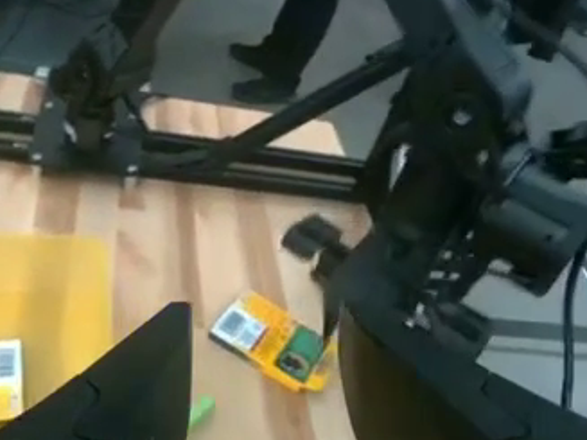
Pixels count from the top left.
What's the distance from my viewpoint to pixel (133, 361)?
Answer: 7.6 cm
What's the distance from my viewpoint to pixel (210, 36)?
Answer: 280.4 cm
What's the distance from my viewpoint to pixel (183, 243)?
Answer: 62.0 cm
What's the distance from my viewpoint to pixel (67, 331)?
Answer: 49.5 cm
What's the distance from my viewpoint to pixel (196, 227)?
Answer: 64.6 cm
